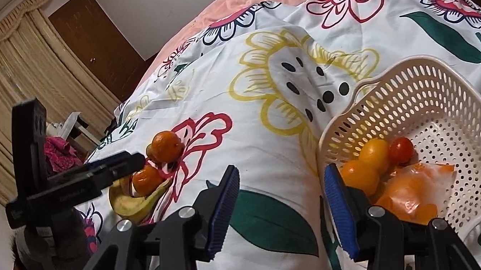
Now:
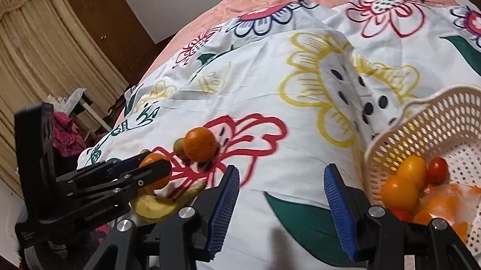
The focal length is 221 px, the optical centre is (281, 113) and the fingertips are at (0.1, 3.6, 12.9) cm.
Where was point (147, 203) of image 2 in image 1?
[124, 202]
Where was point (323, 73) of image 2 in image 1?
[272, 67]
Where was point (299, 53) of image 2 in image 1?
[251, 52]
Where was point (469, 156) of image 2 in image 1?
[437, 132]
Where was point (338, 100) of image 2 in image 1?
[286, 91]
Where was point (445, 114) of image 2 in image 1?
[402, 90]
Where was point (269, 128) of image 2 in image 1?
[217, 123]
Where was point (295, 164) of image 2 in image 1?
[235, 154]
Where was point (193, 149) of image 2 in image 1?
[159, 151]
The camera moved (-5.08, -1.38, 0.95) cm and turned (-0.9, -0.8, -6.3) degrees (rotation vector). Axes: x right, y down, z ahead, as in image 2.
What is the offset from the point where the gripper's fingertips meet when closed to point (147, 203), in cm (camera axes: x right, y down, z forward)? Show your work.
Match in image 1: (124, 202)
Lens distortion: too large to triangulate
Estimated depth ≈ 18.8 cm
Right of the camera ≈ -14.2 cm
Down from the camera ≈ 9.5 cm
Offset = (right, down, depth) − fingertips = (-14.2, 9.5, 18.8) − (0.1, 3.6, 12.9) = (-14.3, 5.9, 5.9) cm
Is that point where the fingertips would close? no
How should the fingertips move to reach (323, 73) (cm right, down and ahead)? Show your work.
Match in image 1: (272, 67)
Lens distortion: small
Without the rotation = (272, 67) rotated by (0.9, 0.8, 6.3) degrees = (280, 63)
Parallax in x = 280 − 323 = -43 px
Pixels from centre = 280 − 281 = -1 px
Depth = (focal length × move right − pixels from centre × move ahead) ÷ parallax = (221 × (-5.08) − (-1) × 0.95) ÷ (-43) = (-1122.68 − (-0.95)) ÷ (-43) = -1121.73 ÷ (-43) = 26.1 cm
Right of the camera = (x − centre x) × depth ÷ focal length = (323 − 281) × 26.1 ÷ 221 = 5.0 cm
Down from the camera = (y − centre y) × depth ÷ focal length = (73 − 113) × 26.1 ÷ 221 = -4.7 cm
Offset = (right, down, depth) − fingertips = (5.0, -4.7, 26.1) − (0.1, 3.6, 12.9) = (4.9, -8.3, 13.2) cm
Is that point where the fingertips would close? no
